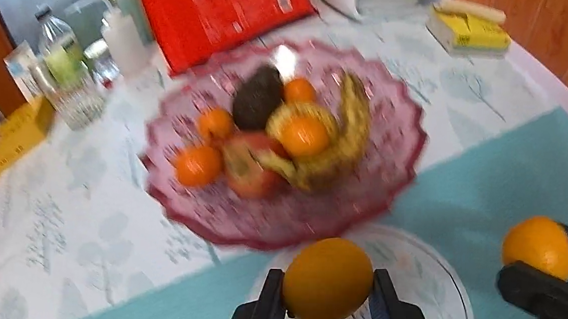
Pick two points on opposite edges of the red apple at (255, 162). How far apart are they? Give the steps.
Actual size ≈ 5.9 cm
Edges: (253, 132), (258, 198)
Size in pixels = √((258 − 253)² + (198 − 132)²) = 66 px
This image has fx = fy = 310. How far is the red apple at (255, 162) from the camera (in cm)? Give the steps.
Distance from the camera = focal length × actual size ÷ size in pixels = 310 × 5.9 ÷ 66 = 27.7 cm
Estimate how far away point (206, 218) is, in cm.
23.3
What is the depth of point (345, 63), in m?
0.341
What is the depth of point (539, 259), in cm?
9.2
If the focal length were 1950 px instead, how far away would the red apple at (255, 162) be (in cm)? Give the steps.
Distance from the camera = focal length × actual size ÷ size in pixels = 1950 × 5.9 ÷ 66 = 174.3 cm
